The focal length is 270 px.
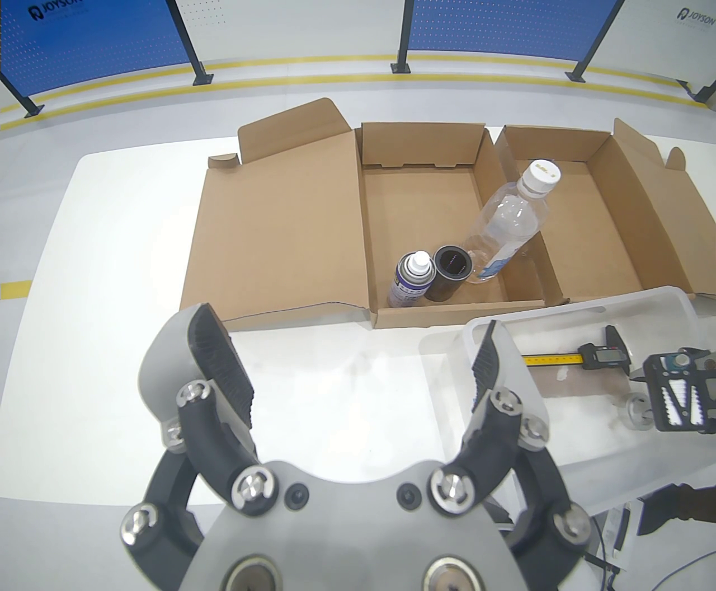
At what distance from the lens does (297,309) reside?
291mm

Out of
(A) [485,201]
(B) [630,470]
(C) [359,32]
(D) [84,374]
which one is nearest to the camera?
(B) [630,470]

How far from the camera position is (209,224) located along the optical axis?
423 mm

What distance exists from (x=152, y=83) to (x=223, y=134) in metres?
0.867

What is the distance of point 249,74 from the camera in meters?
1.908

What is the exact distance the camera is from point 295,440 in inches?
12.77

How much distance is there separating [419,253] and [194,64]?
2616 millimetres

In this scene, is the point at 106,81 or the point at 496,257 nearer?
the point at 496,257

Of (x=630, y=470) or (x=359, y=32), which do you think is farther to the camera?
(x=359, y=32)

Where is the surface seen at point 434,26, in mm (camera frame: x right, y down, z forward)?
(573, -1981, 1742)

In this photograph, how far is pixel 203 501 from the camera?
0.986ft

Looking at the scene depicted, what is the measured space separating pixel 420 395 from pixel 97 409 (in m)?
0.427

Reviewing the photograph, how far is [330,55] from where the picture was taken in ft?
6.297

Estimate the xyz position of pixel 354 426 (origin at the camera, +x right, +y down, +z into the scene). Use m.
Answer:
(0.003, 0.148, 0.331)

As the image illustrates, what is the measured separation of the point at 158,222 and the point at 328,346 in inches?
14.09

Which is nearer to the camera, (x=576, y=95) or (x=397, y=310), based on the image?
(x=397, y=310)

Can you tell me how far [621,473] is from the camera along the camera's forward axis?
0.973ft

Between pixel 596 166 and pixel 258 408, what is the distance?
71.2cm

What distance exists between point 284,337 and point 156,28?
2589 mm

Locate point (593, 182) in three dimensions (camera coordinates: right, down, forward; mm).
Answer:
(453, -236, 473)

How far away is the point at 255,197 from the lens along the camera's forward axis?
0.424 meters

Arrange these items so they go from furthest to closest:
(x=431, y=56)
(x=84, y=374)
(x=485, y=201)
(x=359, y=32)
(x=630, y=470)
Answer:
1. (x=431, y=56)
2. (x=359, y=32)
3. (x=485, y=201)
4. (x=84, y=374)
5. (x=630, y=470)

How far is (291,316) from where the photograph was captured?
0.311 metres
